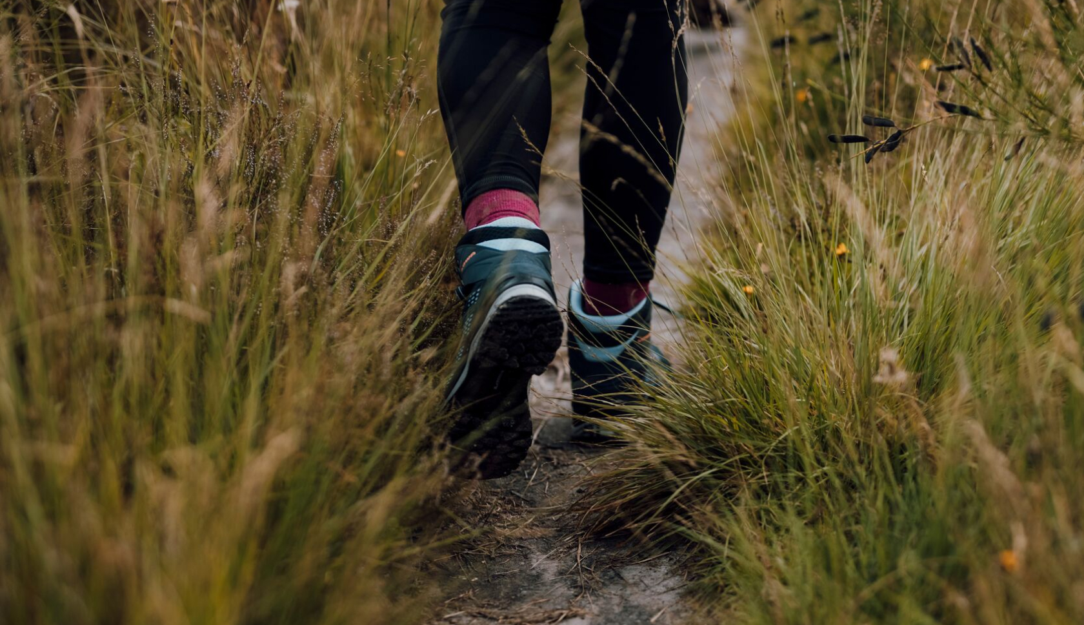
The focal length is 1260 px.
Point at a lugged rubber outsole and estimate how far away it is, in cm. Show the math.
Position in the image: (503, 387)
Opposite edges: (473, 474), (533, 298)
Apparent span = sqrt((533 - 473)^2 + (474 - 298)^2) = 186 px
Physical span ≈ 18.0 cm
Depth = focal length * physical span / apparent span = 1260 * 18.0 / 186 = 121.9 cm
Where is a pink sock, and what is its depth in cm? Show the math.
Position in the image: (500, 207)
Opposite edges: (463, 212), (537, 204)
Apparent span = sqrt((537 - 463)^2 + (212 - 204)^2) = 74 px
Physical span ≈ 7.7 cm
Depth = focal length * physical span / apparent span = 1260 * 7.7 / 74 = 131.1 cm
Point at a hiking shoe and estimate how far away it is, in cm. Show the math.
Position in the image: (501, 344)
Opposite edges: (486, 478), (514, 218)
Apparent span = sqrt((514 - 486)^2 + (478 - 218)^2) = 262 px
Physical span ≈ 25.5 cm
Depth = focal length * physical span / apparent span = 1260 * 25.5 / 262 = 122.6 cm
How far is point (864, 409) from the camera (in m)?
1.178
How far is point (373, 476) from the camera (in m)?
1.100
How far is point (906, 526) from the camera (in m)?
1.042
